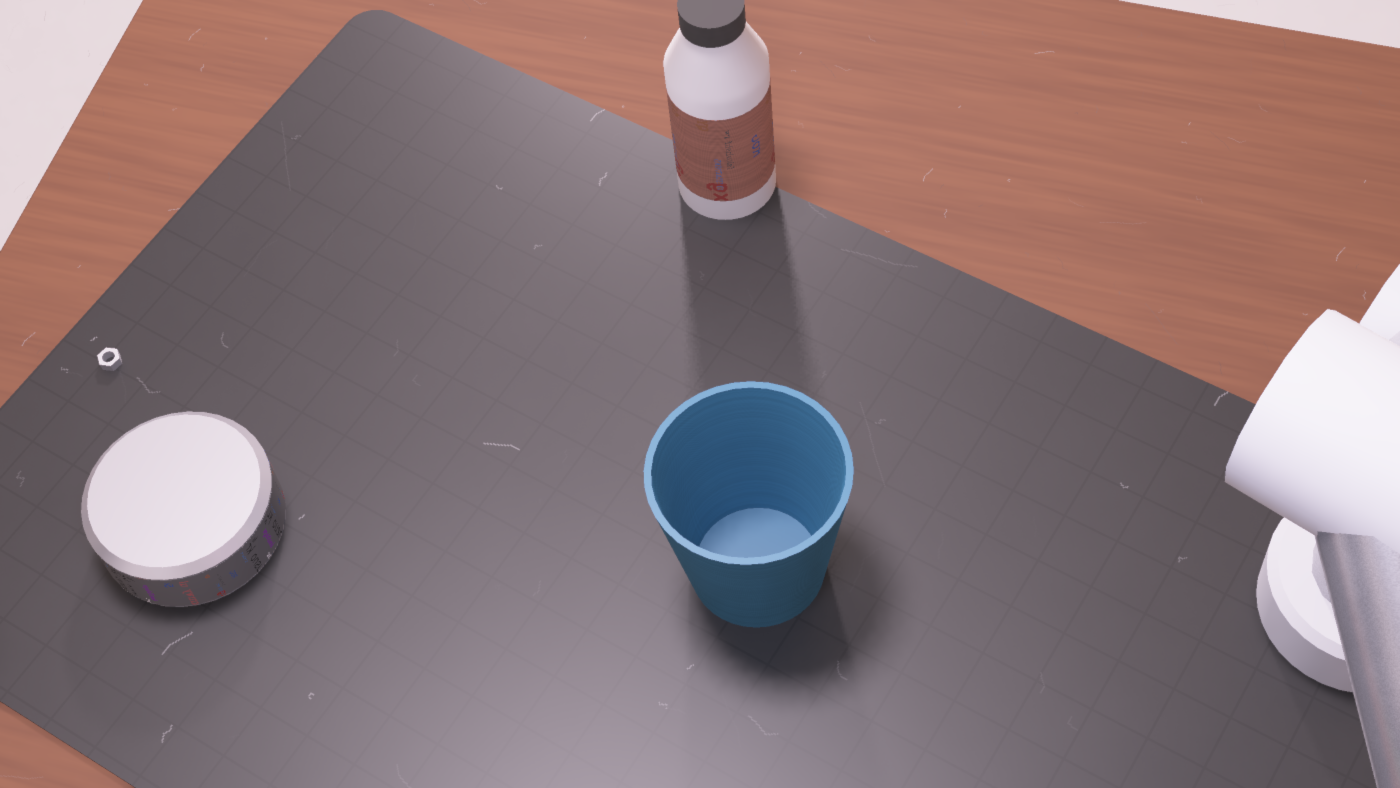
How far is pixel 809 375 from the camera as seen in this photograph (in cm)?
96.2

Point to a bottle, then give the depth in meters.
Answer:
[720,110], 0.942 meters

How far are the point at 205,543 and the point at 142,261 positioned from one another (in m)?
0.192

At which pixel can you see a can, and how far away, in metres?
[184, 509], 0.907 metres

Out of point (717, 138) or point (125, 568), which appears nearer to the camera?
point (125, 568)

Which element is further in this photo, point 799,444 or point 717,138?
point 717,138

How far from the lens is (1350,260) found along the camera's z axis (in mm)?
977

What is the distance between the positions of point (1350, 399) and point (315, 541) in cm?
49.2

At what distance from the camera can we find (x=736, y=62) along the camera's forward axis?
36.55 inches

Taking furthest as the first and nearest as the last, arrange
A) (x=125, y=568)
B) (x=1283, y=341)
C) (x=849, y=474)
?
(x=1283, y=341)
(x=125, y=568)
(x=849, y=474)

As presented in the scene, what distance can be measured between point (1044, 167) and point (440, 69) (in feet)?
1.035

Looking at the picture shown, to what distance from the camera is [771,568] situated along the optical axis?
2.708 feet

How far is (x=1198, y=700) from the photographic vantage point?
2.839ft

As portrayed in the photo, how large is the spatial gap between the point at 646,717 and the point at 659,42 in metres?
0.378

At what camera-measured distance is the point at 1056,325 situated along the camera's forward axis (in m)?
0.968

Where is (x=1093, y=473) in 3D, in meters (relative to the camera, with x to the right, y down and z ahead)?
(0.176, 0.036, 0.925)

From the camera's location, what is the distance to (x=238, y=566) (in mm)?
907

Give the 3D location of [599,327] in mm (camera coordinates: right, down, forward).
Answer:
(-48, -32, 984)

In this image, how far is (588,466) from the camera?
3.100ft
